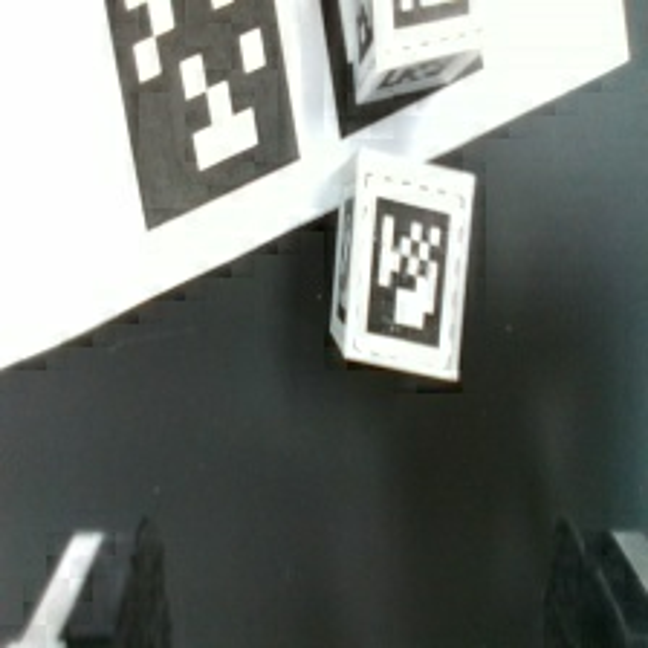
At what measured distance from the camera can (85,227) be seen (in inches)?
5.31

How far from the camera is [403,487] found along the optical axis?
15.1cm

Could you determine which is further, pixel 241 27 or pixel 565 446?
pixel 565 446

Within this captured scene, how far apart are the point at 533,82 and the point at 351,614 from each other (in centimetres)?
11.5

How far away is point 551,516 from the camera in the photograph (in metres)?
0.158

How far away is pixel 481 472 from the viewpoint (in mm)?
154

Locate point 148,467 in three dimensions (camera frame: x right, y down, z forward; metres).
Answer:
(-0.055, 0.026, 0.141)

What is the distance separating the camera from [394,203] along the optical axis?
0.384ft

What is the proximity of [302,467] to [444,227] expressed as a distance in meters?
0.062

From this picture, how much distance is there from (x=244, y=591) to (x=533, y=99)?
13.0 cm

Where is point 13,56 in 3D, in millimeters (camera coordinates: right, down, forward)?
(-90, -42, 130)

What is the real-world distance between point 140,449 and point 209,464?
0.021m

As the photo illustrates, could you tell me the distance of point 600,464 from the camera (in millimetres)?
160

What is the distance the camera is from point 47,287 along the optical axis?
135 millimetres

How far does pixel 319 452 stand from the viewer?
147 millimetres

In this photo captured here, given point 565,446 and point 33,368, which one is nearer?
point 33,368

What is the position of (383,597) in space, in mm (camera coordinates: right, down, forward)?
(18, 52, 152)

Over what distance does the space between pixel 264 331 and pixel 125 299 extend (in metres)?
0.041

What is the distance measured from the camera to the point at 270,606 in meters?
0.148

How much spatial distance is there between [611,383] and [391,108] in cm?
9.4
